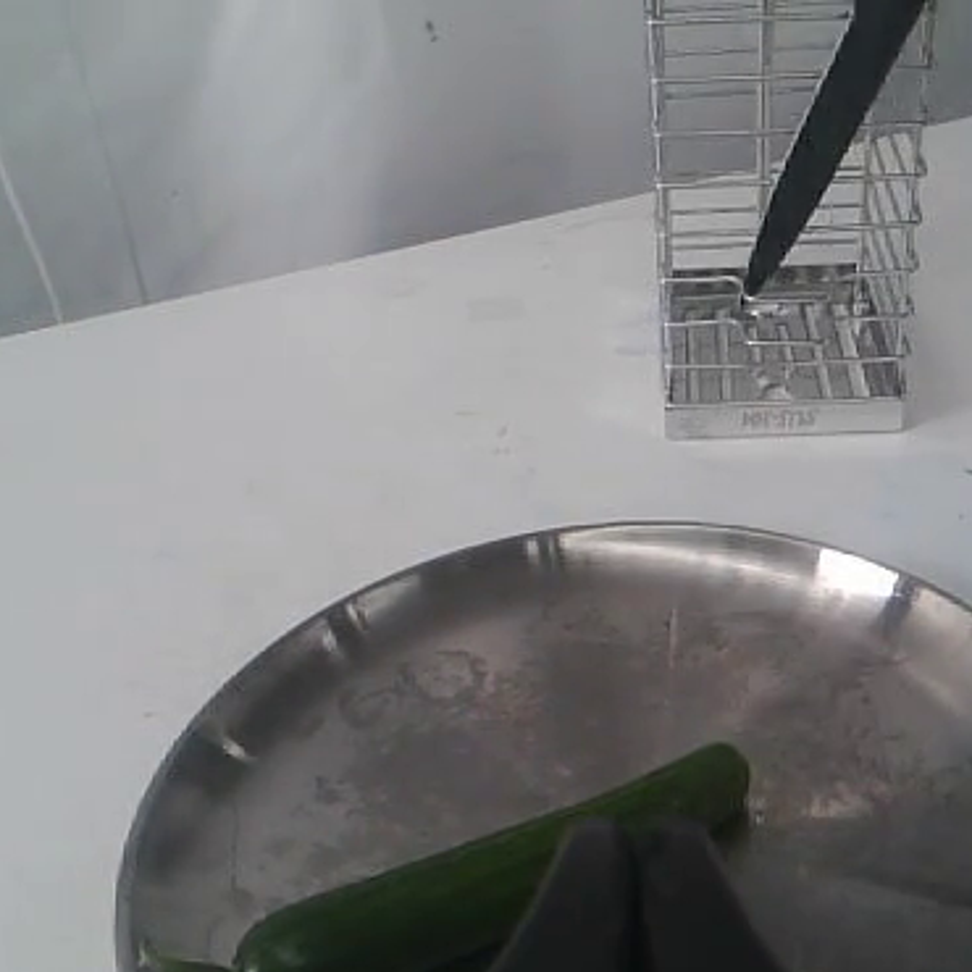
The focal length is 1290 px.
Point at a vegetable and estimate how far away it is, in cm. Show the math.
Position in the image: (355, 939)
Endpoints: (441, 852), (476, 949)
Apparent size = √((476 - 441)² + (949 - 852)²) = 103 px
Physical size ≈ 2.4 cm
Depth = focal length · physical size / apparent size = 1290 · 2.4 / 103 = 30.1 cm
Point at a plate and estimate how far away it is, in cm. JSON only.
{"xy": [933, 860], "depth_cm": 32.6}
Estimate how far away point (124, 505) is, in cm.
50.8
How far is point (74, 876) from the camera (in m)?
0.340
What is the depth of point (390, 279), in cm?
70.9
